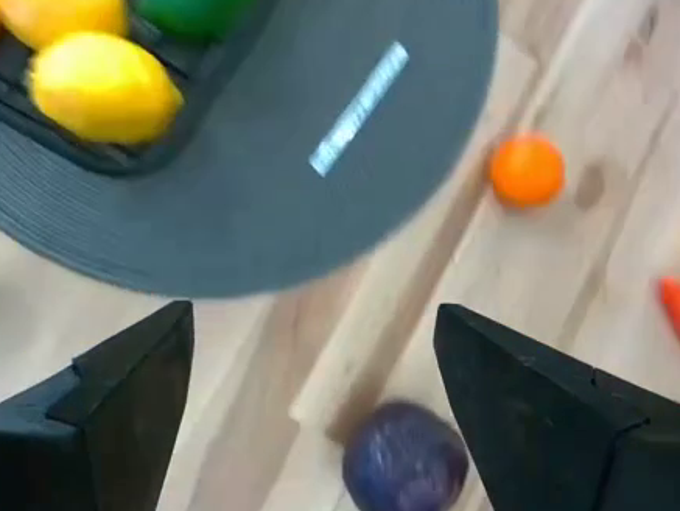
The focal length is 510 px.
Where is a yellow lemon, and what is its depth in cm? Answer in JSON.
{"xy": [105, 89], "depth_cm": 23.5}
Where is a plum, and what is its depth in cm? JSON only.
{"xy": [405, 468], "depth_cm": 24.7}
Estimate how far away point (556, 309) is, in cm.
32.0
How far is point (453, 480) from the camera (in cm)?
24.8
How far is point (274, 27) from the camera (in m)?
0.302
